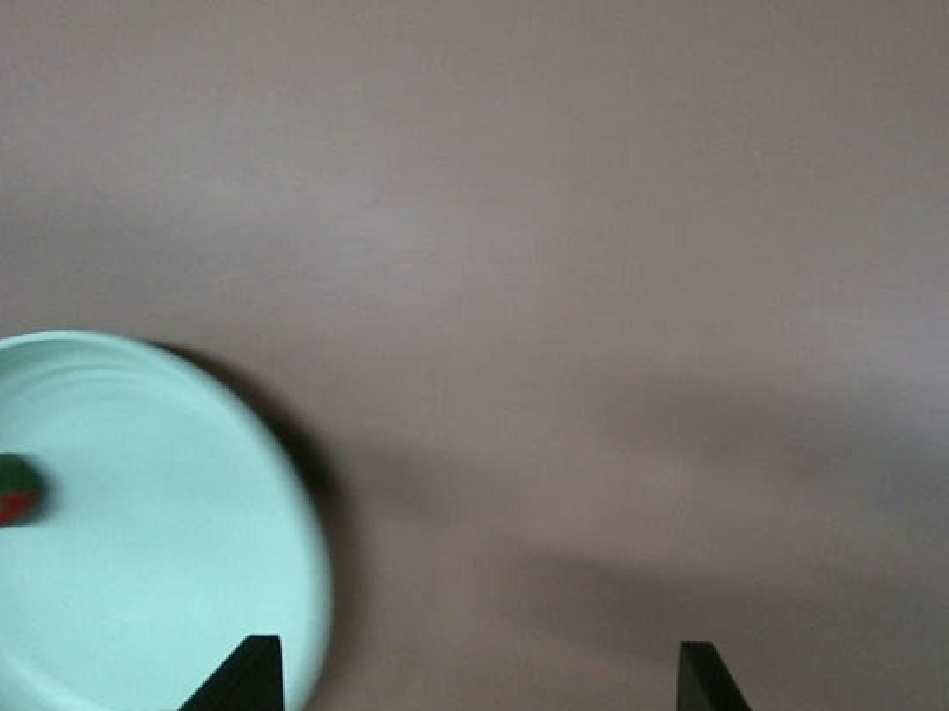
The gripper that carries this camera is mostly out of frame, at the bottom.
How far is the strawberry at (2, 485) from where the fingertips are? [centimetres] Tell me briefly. Straight-line range from the fingertips to the strawberry at (2, 485): 23.4cm.
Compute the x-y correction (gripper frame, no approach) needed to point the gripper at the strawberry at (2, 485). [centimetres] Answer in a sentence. Aligning the claw with the strawberry at (2, 485) in the gripper's own frame takes 20.4cm left and 2.7cm up.
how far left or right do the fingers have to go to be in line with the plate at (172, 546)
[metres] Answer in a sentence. The side offset from the fingertips to the plate at (172, 546) works out to 0.141m left.
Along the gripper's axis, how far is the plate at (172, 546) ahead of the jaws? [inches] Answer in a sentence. The axial distance from the jaws to the plate at (172, 546) is 4.9in.
